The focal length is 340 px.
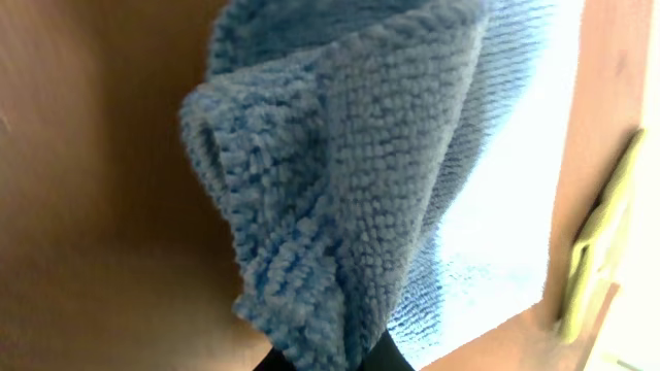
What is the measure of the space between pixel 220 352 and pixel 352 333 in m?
0.05

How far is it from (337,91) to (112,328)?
0.241 feet

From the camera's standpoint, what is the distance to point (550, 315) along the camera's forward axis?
0.41 m

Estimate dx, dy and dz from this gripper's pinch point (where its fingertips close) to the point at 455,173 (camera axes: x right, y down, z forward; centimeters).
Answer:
(4.2, -3.8, 1.6)

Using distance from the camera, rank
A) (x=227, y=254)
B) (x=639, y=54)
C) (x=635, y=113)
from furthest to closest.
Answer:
(x=635, y=113), (x=639, y=54), (x=227, y=254)

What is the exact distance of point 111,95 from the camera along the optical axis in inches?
2.53

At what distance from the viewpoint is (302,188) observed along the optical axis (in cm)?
7.2

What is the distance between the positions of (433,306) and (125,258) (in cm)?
9.8

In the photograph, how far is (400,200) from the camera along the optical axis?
72 mm

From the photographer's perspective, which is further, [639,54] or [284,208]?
[639,54]

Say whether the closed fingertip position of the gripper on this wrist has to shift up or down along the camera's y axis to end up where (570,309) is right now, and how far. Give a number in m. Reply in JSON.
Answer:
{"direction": "down", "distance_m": 0.118}

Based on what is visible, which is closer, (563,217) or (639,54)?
(563,217)

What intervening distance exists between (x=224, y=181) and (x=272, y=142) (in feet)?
0.04

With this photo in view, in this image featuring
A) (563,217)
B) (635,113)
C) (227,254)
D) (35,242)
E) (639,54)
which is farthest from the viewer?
(635,113)

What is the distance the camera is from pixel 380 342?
6.3 cm

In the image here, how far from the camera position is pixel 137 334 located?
3.16 inches

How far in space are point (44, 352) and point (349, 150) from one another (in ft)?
0.25

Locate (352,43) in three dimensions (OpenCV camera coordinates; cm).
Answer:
(0.4, -2.8, 6.5)

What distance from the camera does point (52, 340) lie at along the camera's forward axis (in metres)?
0.07

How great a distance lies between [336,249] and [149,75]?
0.174 ft

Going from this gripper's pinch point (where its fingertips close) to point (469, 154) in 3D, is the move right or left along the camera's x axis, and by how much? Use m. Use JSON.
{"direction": "right", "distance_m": 0.046}

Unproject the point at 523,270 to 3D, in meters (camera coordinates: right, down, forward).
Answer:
(0.081, 0.036, 0.143)

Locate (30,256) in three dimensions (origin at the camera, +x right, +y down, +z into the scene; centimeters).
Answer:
(-5.7, 1.3, 6.3)

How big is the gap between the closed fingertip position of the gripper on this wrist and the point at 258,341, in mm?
30

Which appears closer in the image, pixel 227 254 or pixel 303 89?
pixel 303 89

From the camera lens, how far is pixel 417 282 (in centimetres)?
11.5

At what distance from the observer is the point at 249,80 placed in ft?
0.21
